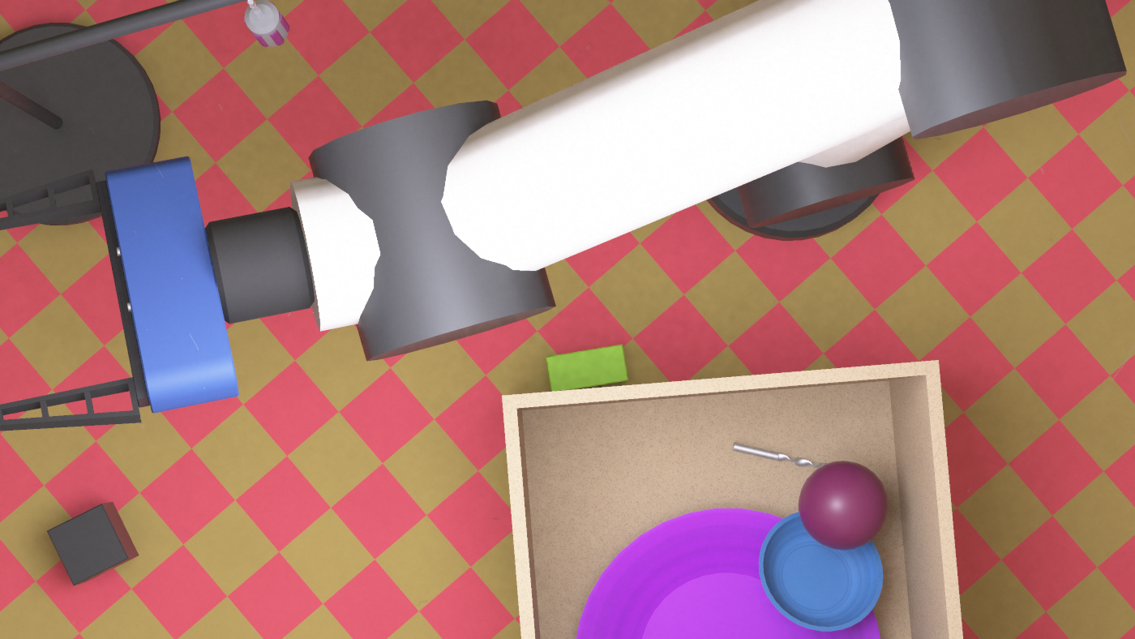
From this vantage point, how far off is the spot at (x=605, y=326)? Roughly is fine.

around 1.6 metres

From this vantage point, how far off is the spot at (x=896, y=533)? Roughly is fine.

around 1.6 metres

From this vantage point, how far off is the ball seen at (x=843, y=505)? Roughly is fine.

around 1.5 metres

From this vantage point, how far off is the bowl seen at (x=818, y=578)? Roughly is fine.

around 1.6 metres

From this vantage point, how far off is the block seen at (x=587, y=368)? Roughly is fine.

around 1.6 metres

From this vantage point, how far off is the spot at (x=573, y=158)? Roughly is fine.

around 1.2 metres

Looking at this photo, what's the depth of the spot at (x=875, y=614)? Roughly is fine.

around 1.6 metres

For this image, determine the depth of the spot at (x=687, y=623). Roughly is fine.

around 1.6 metres

